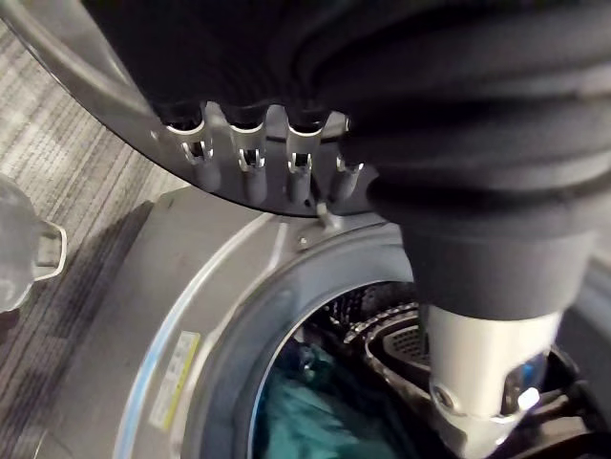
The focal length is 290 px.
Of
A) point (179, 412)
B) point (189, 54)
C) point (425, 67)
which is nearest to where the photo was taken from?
point (425, 67)

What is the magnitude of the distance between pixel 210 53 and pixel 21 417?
1.830ft

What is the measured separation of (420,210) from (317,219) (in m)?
0.216

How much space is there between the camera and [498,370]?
0.087 m

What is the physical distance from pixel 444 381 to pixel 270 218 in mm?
240

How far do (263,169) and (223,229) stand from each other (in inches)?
7.07

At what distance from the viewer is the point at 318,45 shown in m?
0.061

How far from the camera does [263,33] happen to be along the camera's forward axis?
0.209 ft

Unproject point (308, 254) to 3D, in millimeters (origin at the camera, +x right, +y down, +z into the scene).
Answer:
(-5, 14, 275)

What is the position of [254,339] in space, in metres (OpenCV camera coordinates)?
(-0.058, 0.098, 0.287)

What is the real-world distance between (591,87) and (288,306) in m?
0.273

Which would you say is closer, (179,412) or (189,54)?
(189,54)

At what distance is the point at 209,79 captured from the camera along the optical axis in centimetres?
8.2

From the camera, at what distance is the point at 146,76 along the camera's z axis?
0.275ft

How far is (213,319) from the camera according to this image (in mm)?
290

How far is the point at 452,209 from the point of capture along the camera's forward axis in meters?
0.059

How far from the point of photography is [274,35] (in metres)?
0.063

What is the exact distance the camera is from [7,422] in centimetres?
37.0

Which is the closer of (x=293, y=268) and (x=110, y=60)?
(x=110, y=60)

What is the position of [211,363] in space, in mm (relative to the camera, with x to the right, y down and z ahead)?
(-94, 113, 269)

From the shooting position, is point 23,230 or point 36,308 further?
point 36,308

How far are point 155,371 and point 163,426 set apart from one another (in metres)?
0.053

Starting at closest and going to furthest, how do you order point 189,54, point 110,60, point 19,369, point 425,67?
point 425,67 < point 189,54 < point 110,60 < point 19,369
